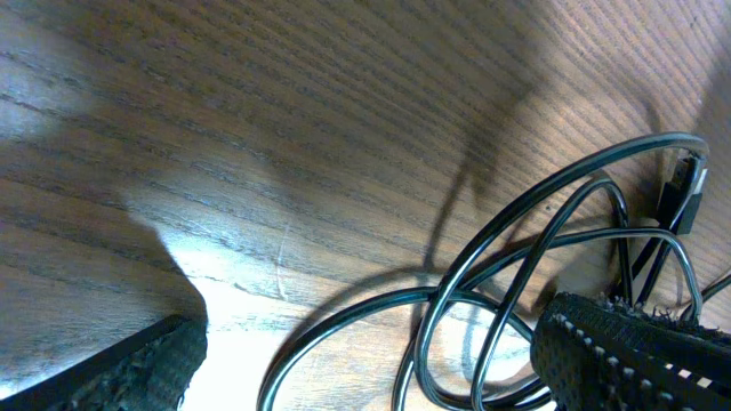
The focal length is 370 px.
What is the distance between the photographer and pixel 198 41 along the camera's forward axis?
7.4cm

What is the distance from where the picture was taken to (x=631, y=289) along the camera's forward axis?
17.8 cm

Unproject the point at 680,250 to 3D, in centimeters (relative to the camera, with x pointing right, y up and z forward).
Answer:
(14.5, -2.1, 17.0)

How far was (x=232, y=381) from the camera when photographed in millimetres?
108

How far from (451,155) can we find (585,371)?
6.4 cm

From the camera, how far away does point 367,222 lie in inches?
4.23

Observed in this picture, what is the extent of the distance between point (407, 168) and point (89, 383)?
0.08 metres

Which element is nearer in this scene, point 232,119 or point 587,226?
point 232,119

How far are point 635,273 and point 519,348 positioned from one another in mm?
73

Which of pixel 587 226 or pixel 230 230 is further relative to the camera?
pixel 587 226

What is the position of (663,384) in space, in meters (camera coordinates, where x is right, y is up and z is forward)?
(0.050, -0.030, 0.062)

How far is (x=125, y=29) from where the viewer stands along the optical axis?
6.8 centimetres

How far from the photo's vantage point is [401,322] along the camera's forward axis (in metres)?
0.13

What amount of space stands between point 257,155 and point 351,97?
0.088 ft

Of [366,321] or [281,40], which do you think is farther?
[366,321]

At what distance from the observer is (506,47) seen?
107 millimetres

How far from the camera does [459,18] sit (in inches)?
3.82

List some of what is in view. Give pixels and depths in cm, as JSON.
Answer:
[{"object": "plug", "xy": [671, 201], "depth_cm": 16.4}]
